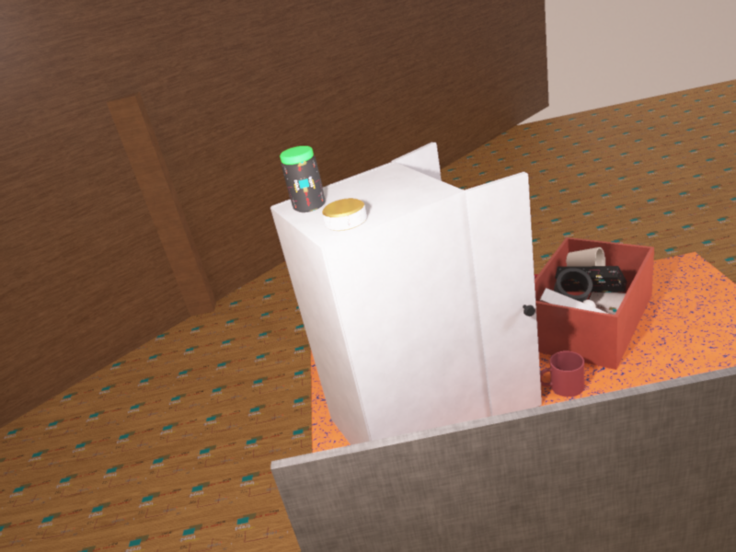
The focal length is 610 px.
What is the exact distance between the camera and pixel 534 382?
151.9 cm

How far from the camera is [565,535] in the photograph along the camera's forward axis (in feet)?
4.24

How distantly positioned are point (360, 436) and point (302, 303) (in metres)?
0.34

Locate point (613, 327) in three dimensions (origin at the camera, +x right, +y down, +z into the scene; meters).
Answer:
(0.627, 0.133, 1.567)

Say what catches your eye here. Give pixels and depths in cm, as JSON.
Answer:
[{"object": "can", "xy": [344, 214], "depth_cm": 116.2}, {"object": "mug", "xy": [566, 379], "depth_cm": 154.5}, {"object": "box", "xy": [598, 278], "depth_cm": 173.8}]

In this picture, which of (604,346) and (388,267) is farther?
(604,346)

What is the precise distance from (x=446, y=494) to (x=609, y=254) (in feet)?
3.36

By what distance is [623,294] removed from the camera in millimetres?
1780

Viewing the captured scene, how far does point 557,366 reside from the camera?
1.62 meters

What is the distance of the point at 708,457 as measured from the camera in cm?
121.7

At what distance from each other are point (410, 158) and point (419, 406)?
592mm

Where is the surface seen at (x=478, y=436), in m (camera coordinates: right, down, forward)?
(0.205, 0.297, 1.134)

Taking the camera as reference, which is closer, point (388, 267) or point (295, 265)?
point (388, 267)

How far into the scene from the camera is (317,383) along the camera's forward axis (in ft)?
5.95

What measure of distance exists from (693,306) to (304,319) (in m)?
1.15

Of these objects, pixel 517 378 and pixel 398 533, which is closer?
pixel 398 533

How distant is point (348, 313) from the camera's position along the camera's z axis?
121.1cm

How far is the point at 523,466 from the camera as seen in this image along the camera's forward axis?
1.18 meters
